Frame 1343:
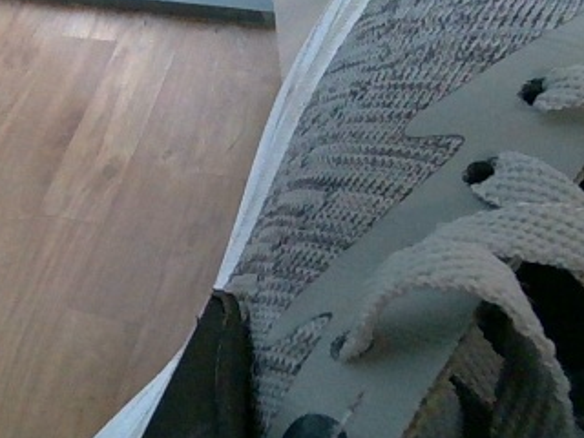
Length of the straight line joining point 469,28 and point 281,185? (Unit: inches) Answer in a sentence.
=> Taking depth into account, point 469,28 and point 281,185 are 1.4 inches apart.
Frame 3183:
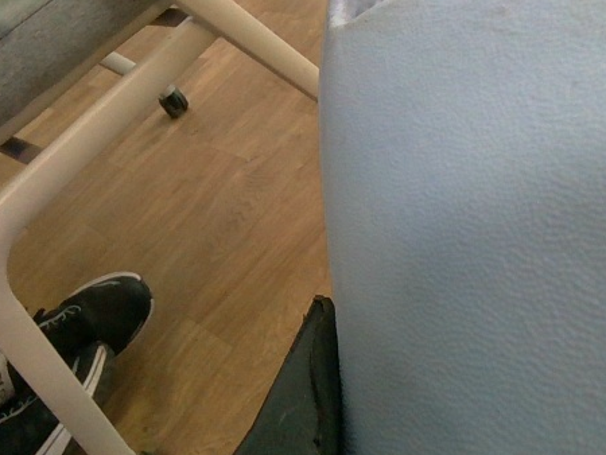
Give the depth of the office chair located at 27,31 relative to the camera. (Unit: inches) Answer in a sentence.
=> The camera depth at the office chair located at 27,31 is 15.0 inches.
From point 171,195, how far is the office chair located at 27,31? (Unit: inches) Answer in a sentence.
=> Point 171,195 and the office chair located at 27,31 sit about 20.4 inches from each other.
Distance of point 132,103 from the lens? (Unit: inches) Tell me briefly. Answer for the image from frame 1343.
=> From the lens, point 132,103 is about 41.3 inches away.
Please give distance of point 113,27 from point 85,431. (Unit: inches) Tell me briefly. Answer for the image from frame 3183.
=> From point 113,27 to point 85,431 it is 13.7 inches.
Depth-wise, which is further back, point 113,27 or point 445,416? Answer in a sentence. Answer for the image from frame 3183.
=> Ranking point 113,27 and point 445,416 by depth, the farther comes out as point 113,27.
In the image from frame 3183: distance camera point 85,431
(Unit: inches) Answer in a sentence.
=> From where the picture was taken, point 85,431 is about 18.9 inches away.
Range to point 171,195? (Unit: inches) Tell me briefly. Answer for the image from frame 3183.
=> Point 171,195 sits 35.1 inches from the camera.
